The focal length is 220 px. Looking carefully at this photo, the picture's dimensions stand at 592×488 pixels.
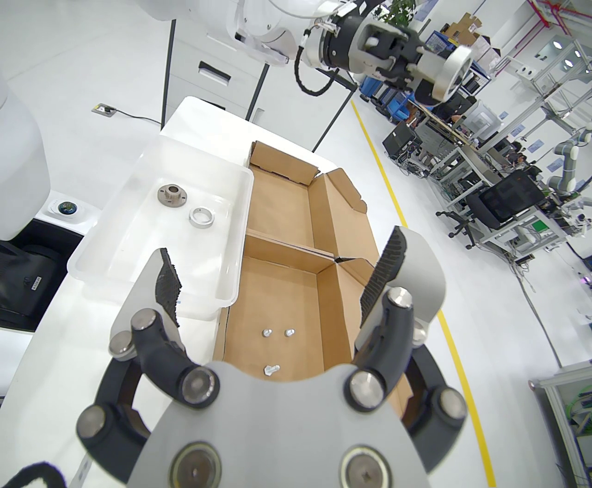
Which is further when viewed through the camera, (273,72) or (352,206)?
(273,72)

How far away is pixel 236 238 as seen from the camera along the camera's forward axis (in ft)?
1.312

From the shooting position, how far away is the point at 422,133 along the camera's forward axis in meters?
3.696

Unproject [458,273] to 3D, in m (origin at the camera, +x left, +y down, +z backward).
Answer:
(-1.949, 0.425, -2.415)

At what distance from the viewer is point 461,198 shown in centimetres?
331.6

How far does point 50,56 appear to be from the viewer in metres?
1.478

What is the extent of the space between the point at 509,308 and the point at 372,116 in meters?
4.091

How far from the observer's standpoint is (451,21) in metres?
4.134

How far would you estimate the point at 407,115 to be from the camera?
4902 millimetres

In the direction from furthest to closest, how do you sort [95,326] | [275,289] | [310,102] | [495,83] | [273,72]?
[495,83], [310,102], [273,72], [275,289], [95,326]

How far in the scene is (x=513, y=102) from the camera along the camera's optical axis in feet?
14.773

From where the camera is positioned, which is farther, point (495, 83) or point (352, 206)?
point (495, 83)

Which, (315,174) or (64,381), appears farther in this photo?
(315,174)

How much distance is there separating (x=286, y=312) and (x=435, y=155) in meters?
4.610

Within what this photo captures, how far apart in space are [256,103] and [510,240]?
4.611m

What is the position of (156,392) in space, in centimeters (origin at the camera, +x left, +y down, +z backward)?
(17.1, 20.7, -28.5)

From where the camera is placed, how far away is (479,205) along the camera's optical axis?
2773 millimetres

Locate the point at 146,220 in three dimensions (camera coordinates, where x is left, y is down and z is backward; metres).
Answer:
(0.256, -0.029, -0.408)

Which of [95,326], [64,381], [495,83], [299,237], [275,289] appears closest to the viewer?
[64,381]

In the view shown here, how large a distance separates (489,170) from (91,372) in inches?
178.58

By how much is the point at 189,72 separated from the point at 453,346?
251.5 cm

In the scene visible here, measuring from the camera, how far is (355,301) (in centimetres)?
45.6

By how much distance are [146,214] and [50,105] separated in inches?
63.16
